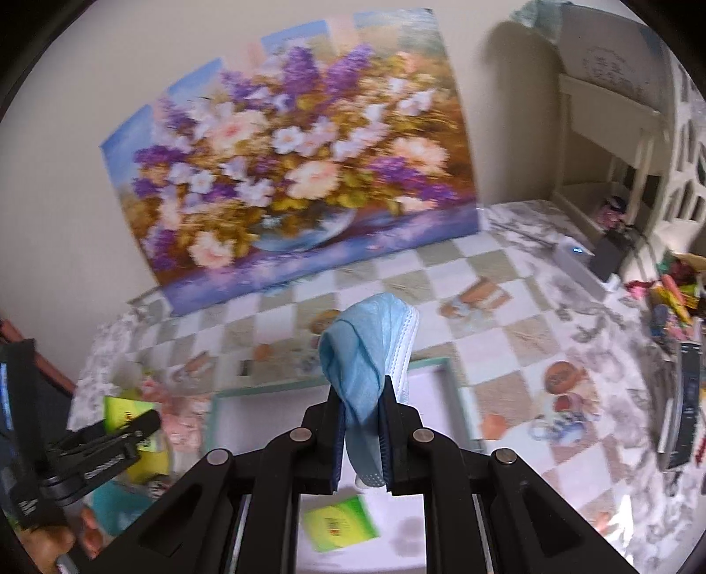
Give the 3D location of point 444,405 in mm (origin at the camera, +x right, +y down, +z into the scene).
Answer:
(92, 100, 267)

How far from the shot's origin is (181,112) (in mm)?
261

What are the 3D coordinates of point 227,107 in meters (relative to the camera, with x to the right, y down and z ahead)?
(-0.186, -0.293, 0.273)

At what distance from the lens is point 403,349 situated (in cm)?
12.0

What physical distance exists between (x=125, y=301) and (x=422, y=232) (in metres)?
0.77

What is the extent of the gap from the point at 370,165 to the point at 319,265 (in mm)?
177

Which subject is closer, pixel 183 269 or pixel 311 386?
pixel 311 386

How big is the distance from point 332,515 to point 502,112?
2.074 feet

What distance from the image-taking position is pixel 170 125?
0.882 feet

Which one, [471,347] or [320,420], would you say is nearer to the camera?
[320,420]

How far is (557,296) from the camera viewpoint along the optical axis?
306 millimetres

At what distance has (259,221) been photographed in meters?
0.38

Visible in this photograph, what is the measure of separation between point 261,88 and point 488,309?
437 mm

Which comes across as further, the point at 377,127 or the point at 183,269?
the point at 183,269

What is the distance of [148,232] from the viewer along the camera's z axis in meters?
0.36

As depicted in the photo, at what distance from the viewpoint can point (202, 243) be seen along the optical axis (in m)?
0.39

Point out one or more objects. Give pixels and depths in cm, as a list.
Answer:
- blue face mask (369, 358): 10.3 cm

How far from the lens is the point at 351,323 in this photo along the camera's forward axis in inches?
4.34
